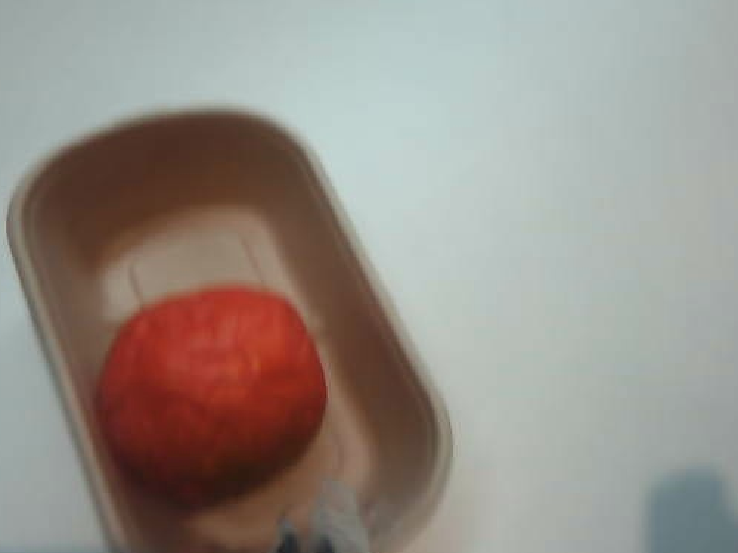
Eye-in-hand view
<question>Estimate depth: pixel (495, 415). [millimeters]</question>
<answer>274 mm from the camera.</answer>
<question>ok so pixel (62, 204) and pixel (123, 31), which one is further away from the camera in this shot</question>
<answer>I'd go with pixel (123, 31).</answer>
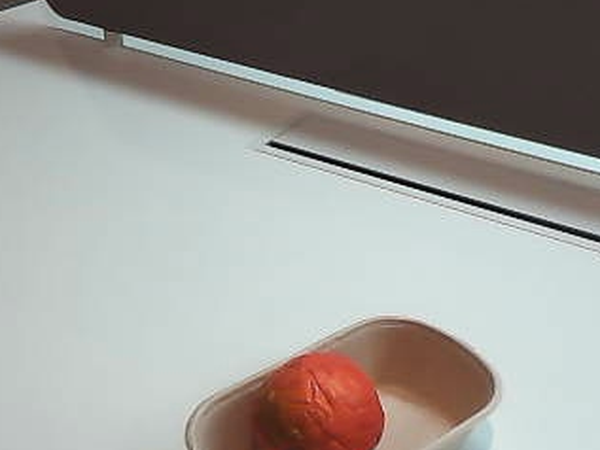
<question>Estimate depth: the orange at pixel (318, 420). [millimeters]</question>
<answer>457 mm from the camera.</answer>
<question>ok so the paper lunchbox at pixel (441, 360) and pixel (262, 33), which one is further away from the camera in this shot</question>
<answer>I'd go with pixel (262, 33).</answer>
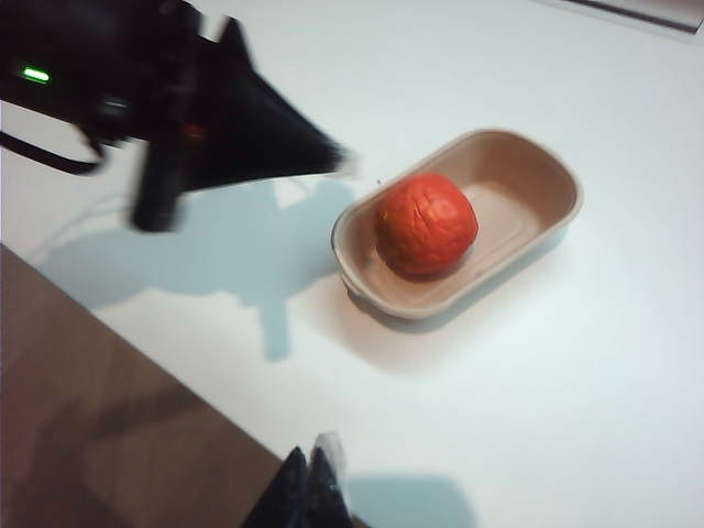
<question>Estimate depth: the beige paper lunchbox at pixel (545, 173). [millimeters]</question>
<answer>397 mm from the camera.</answer>
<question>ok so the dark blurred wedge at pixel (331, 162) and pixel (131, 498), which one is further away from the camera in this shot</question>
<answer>I'd go with pixel (131, 498).</answer>
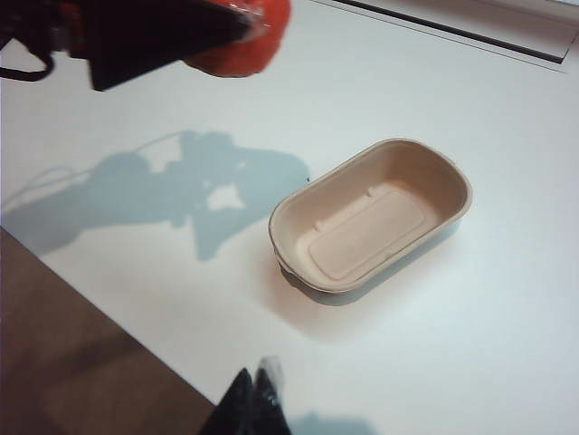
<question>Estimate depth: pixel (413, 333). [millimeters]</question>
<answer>359 mm from the camera.</answer>
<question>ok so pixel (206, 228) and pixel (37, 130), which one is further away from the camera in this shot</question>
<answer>I'd go with pixel (37, 130).</answer>
